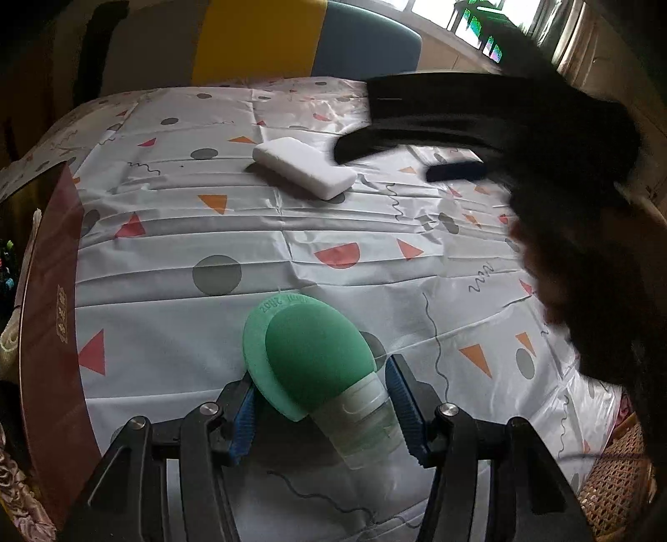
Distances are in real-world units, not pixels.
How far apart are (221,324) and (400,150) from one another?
38.4 centimetres

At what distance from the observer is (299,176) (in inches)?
8.36

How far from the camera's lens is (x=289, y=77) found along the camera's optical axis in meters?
0.595

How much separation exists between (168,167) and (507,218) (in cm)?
50.1

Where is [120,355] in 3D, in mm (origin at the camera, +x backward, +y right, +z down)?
(-101, -111, 35)

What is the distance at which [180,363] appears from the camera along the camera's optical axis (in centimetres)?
11.2

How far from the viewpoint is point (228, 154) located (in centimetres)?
23.7

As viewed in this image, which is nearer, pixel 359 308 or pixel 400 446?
pixel 400 446

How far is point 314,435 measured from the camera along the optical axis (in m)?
0.111

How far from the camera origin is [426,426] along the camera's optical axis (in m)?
0.072

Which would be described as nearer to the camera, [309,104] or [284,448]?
[284,448]

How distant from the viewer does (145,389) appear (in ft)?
0.318

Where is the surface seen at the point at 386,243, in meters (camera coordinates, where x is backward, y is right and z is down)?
(-0.213, 0.050, -0.040)

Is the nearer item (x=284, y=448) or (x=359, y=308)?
(x=284, y=448)

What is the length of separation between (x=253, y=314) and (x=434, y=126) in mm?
113

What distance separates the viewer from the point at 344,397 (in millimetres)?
100

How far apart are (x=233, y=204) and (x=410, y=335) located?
16.7 centimetres

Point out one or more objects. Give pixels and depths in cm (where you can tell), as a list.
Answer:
- white sponge block (304, 166): 21.7 cm
- wicker seat (613, 480)
- dark red box (50, 316)
- green silicone squeeze bottle (316, 358): 10.4 cm
- patterned tablecloth (166, 259): 14.3 cm
